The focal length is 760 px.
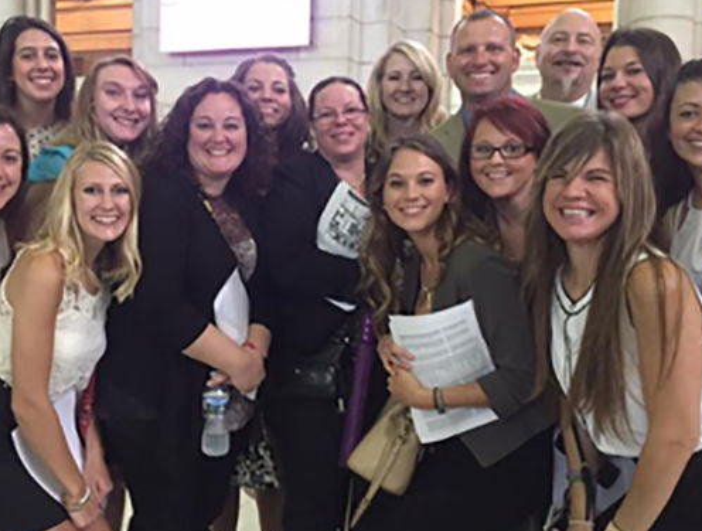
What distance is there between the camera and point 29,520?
6.42ft

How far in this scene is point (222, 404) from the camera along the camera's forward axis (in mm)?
2334

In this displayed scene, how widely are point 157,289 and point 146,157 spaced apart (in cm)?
51

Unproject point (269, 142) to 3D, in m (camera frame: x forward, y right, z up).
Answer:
(2.53, -0.27, 0.41)

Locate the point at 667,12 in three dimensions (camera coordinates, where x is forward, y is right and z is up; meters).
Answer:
(9.09, 3.64, 2.92)

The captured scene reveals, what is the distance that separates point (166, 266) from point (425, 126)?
1.36 m

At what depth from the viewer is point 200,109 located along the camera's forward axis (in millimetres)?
2369

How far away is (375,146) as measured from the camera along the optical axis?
3004 millimetres

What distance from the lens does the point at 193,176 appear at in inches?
95.1

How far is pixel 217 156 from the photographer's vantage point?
2.37 metres

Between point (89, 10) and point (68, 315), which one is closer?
point (68, 315)

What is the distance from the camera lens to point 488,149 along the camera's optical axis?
7.36 feet

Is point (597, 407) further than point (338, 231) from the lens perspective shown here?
No

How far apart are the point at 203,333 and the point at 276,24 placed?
7.55 m

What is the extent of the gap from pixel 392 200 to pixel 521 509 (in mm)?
956

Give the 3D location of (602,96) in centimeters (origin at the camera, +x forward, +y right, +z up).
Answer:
(280, 90, 60)

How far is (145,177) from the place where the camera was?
2.32 m

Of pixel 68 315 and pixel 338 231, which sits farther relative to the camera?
pixel 338 231

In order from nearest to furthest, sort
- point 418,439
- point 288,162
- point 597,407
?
point 597,407
point 418,439
point 288,162

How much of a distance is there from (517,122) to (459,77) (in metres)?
0.96

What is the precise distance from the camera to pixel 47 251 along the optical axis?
198cm

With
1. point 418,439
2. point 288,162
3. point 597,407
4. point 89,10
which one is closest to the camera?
point 597,407

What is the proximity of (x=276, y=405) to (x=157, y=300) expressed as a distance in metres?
0.57
